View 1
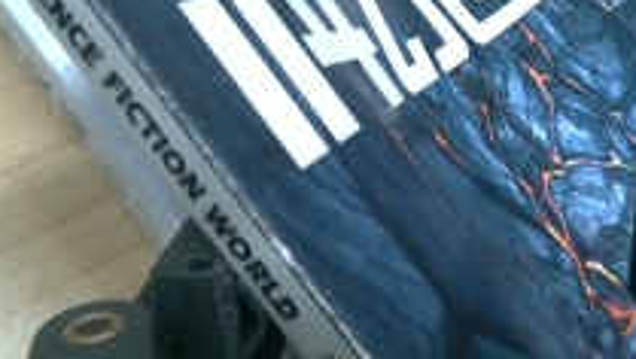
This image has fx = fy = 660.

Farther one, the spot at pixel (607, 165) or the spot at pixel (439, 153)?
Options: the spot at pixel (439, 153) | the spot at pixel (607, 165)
the spot at pixel (607, 165)
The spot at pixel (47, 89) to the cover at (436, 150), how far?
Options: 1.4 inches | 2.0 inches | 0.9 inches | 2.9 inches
2.9 inches
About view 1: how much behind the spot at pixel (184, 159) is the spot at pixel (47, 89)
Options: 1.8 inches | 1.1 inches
1.8 inches
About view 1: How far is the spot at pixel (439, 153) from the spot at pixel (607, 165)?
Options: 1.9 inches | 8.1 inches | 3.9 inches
1.9 inches
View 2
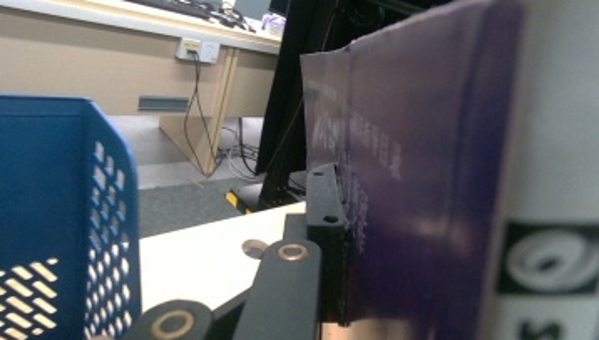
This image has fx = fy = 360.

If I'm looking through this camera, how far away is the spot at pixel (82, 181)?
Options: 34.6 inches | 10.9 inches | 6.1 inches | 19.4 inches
10.9 inches
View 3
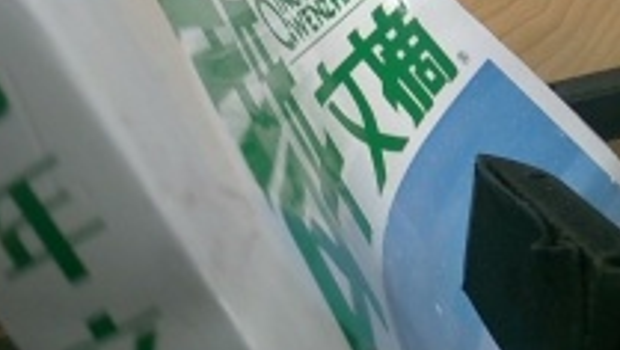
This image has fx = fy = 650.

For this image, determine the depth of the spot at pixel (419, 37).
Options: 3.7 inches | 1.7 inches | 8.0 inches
8.0 inches
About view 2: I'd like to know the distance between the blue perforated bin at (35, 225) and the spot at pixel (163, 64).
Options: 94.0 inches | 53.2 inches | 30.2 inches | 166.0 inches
53.2 inches
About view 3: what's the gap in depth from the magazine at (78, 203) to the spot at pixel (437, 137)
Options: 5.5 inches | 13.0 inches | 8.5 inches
5.5 inches
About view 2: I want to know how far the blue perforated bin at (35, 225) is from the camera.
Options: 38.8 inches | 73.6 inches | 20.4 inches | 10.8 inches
10.8 inches
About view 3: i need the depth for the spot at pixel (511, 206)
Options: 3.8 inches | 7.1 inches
3.8 inches
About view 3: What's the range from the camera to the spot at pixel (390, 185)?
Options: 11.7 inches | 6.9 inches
6.9 inches
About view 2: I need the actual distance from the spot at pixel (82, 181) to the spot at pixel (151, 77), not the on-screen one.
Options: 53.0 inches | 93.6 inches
53.0 inches
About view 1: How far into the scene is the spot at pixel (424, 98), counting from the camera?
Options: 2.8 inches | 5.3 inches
5.3 inches
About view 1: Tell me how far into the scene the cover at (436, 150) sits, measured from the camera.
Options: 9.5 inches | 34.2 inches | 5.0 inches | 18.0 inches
5.0 inches
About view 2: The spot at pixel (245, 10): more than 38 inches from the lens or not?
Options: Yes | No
Yes
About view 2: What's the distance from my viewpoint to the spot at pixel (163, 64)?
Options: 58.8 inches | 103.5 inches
58.8 inches
